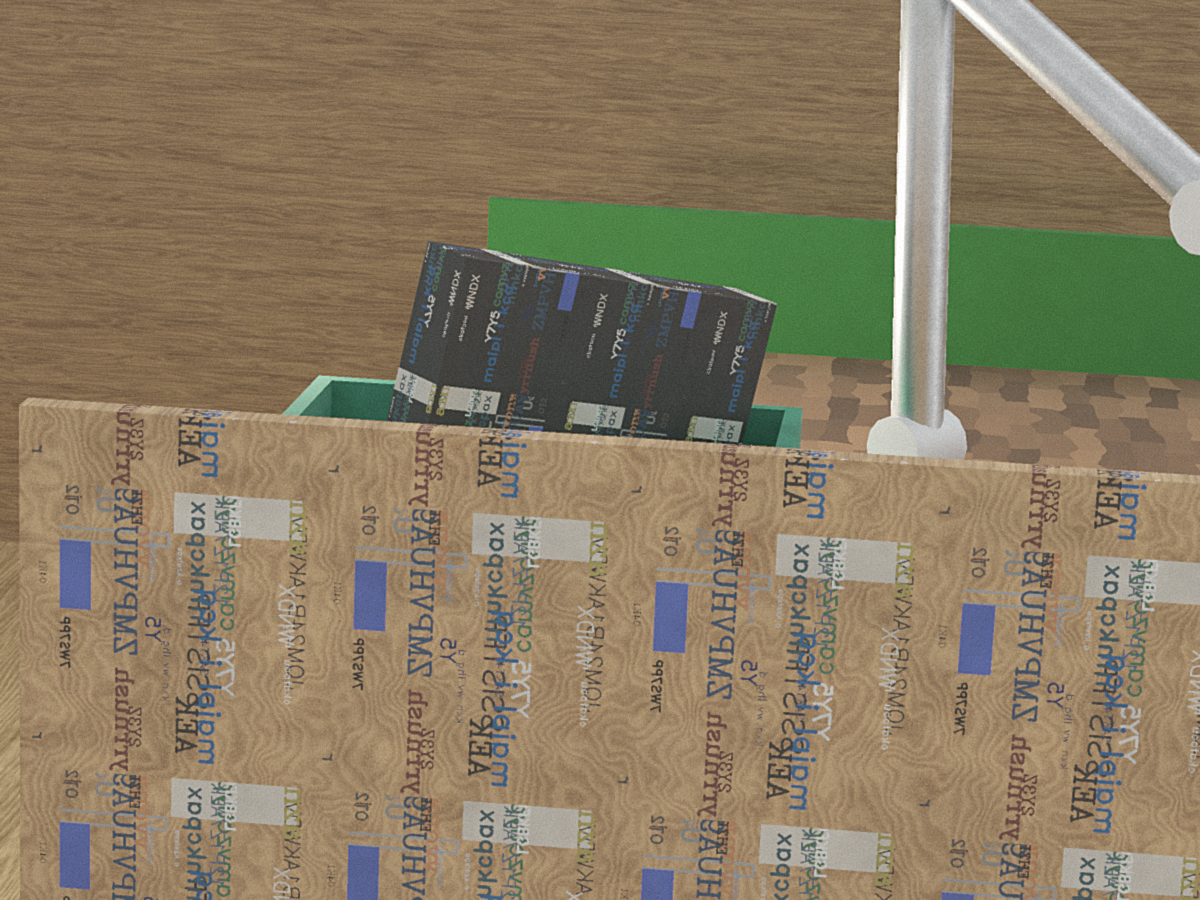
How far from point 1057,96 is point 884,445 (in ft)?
1.092

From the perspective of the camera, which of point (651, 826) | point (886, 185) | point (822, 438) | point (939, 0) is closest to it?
point (651, 826)

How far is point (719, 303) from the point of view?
2485 millimetres

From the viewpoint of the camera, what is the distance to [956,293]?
3813 millimetres

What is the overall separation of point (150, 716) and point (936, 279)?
925 millimetres

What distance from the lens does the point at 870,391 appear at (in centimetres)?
366.8

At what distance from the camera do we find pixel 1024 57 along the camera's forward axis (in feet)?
8.222

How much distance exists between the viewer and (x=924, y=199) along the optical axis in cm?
259.2

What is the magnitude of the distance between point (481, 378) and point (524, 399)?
4.5cm

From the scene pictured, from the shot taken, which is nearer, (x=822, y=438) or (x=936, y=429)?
(x=936, y=429)

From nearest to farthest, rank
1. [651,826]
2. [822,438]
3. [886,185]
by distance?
[651,826] → [822,438] → [886,185]

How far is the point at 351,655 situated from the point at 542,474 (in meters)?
0.163

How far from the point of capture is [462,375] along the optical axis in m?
2.359

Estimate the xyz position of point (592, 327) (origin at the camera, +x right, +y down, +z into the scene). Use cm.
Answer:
(-0.6, -9.3, 241.8)

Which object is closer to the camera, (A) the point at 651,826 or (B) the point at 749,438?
(A) the point at 651,826

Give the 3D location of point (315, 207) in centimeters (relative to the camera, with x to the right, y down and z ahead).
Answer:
(-50.2, -42.8, 561.2)

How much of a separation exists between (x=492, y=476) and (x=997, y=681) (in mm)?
319

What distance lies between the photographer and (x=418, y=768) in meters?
1.914

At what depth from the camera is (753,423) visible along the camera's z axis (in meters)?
2.580

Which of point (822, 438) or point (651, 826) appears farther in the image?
point (822, 438)

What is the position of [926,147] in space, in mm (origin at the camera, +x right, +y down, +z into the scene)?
(265, -246, 2583)

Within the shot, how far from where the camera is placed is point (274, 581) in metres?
1.897

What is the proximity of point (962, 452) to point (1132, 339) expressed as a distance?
1204 millimetres
